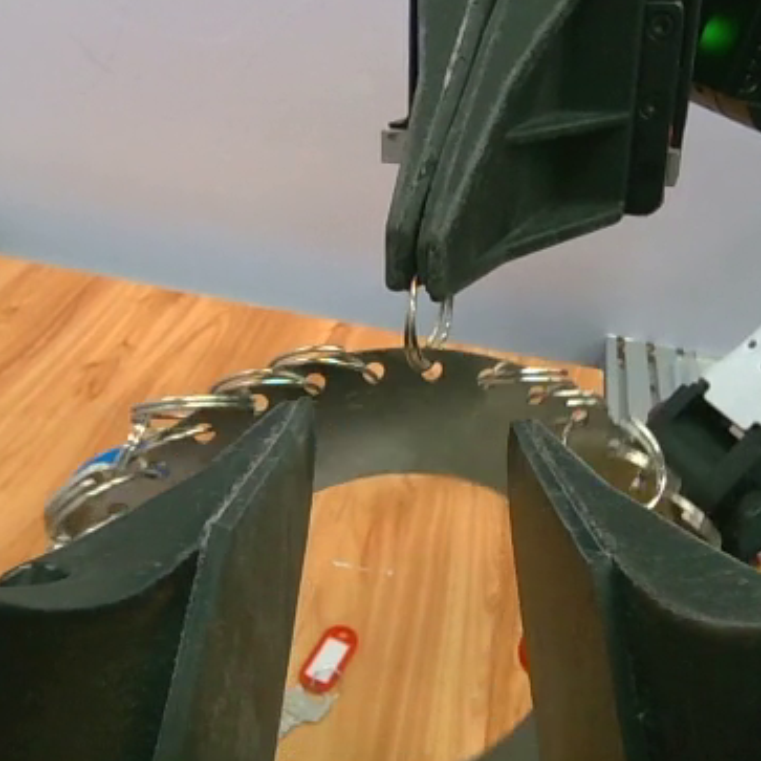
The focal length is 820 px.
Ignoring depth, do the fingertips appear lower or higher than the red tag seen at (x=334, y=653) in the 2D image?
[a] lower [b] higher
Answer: [b]
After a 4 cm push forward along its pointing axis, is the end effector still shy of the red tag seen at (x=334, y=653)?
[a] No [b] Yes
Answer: [b]
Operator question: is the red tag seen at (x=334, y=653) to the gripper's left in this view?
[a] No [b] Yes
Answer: [b]
